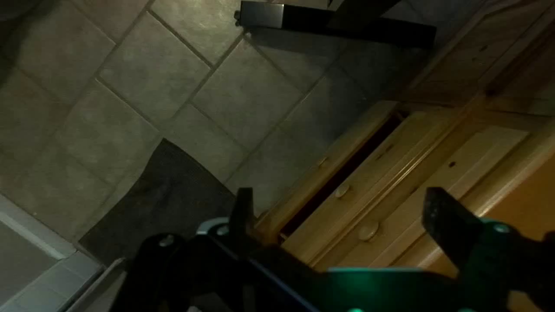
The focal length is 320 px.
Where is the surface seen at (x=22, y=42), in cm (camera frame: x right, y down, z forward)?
(-90.5, -40.9, 112.1)

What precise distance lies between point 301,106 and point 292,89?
7.1 cm

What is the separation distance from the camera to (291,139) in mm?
1174

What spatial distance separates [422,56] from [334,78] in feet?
0.96

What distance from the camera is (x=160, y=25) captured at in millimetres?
1098

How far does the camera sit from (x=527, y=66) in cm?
55.4

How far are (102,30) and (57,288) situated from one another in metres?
0.89

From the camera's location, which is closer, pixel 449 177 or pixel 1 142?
pixel 449 177

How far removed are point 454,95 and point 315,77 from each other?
529mm

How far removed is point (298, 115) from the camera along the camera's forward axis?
1154 millimetres

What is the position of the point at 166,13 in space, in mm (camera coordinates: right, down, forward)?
(-387, -495, 1088)

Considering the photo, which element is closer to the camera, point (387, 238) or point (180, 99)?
point (387, 238)

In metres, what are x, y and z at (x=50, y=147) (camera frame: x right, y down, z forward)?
(-0.867, -0.039, 1.206)

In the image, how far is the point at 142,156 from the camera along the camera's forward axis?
1205mm

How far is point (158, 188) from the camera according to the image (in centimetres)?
123.1

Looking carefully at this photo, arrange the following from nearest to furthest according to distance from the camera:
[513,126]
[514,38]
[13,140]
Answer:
[513,126] → [514,38] → [13,140]

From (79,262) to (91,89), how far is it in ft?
2.16

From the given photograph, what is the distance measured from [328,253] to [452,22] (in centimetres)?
89.7

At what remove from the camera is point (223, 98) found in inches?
45.19

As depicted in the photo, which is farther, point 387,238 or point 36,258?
point 36,258

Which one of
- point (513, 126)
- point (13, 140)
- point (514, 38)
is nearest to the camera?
point (513, 126)

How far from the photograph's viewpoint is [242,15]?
1030mm

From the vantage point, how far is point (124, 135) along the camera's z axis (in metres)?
1.19
